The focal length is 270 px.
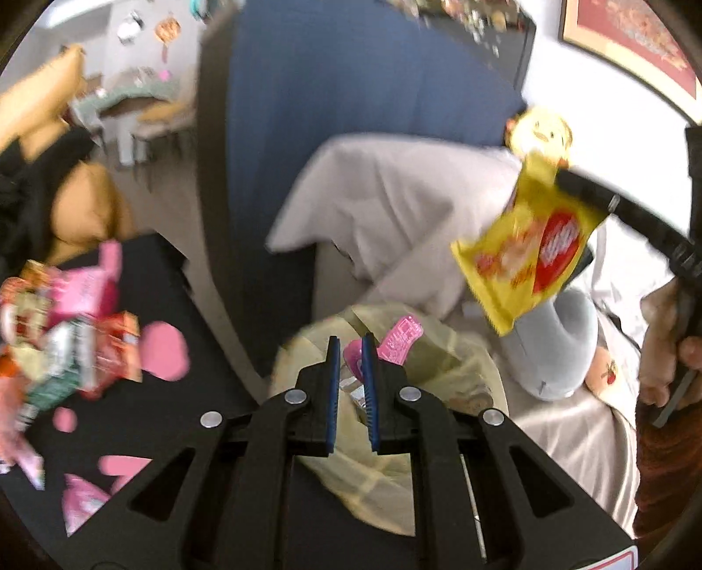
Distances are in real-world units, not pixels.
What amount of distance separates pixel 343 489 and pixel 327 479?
0.66 inches

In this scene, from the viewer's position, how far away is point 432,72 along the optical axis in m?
0.409

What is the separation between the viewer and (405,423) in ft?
0.233

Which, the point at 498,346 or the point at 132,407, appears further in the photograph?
the point at 498,346

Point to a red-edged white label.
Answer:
(614, 559)

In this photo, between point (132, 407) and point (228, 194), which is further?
point (228, 194)

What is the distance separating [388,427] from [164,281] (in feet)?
1.137

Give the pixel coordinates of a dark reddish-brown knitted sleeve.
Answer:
(663, 474)

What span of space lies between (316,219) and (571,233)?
391 mm

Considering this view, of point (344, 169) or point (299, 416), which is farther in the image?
point (344, 169)

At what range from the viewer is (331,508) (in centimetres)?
16.1

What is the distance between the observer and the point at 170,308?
0.886 ft

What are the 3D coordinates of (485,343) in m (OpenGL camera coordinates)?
(0.186, -0.086, -0.324)

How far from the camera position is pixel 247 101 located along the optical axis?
0.934 ft

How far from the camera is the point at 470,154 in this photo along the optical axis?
42.8 centimetres

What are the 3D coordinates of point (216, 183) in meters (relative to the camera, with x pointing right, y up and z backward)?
(-0.248, 0.180, -0.440)

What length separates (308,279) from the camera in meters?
0.593

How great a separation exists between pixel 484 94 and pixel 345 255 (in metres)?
0.608

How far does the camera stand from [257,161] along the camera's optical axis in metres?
0.357
